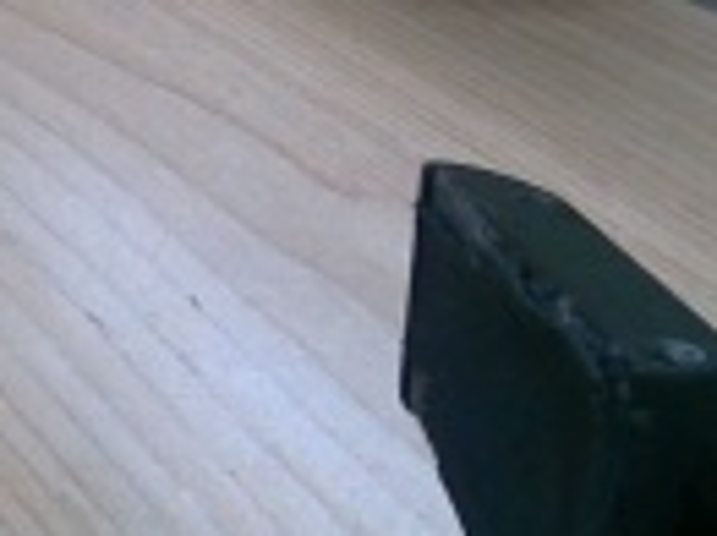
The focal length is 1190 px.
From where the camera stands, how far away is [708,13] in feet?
0.76

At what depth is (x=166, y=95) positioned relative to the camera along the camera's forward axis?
0.23 m

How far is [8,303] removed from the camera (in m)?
0.20

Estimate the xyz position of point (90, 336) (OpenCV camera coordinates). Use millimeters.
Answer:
(-46, 12, 202)

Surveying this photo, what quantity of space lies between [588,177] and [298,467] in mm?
71

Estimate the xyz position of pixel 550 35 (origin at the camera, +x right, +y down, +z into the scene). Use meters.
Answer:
(0.034, -0.043, 0.231)

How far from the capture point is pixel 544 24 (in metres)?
0.23

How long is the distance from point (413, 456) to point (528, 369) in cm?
10.6

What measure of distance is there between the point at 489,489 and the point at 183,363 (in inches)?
4.40

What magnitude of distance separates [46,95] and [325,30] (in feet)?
0.18

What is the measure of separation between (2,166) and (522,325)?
15.6cm

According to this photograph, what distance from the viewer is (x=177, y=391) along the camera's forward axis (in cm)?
19.6

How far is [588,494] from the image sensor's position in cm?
8.0

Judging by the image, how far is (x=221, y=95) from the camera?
8.91 inches

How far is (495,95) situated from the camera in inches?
8.85

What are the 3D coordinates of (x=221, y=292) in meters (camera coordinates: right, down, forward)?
(-0.024, 0.004, 0.205)

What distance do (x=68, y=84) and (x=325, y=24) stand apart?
0.05m

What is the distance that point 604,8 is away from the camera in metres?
0.23
